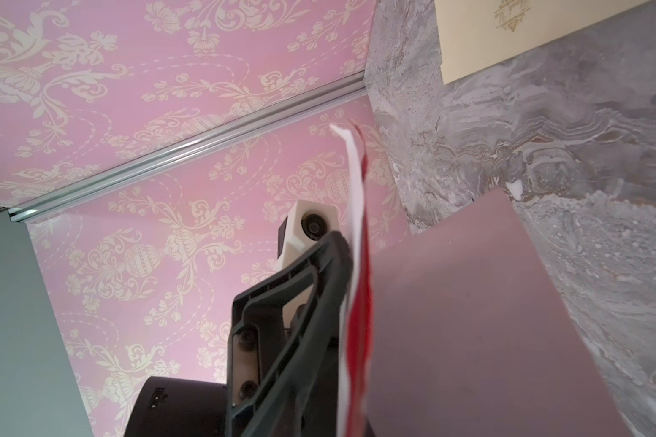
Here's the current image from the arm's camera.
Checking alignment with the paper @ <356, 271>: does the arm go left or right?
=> right
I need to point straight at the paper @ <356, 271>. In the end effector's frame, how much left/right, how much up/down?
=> right 0.011 metres; up 0.042 metres
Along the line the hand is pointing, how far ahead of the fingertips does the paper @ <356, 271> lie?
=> approx. 0.015 metres
